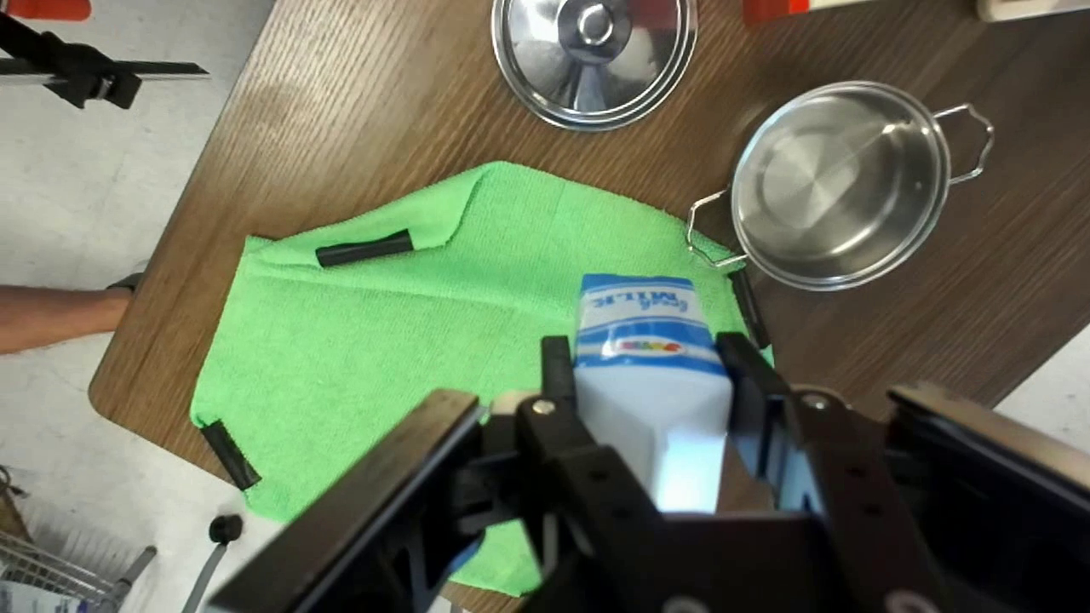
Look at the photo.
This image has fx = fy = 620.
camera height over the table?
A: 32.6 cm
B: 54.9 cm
A
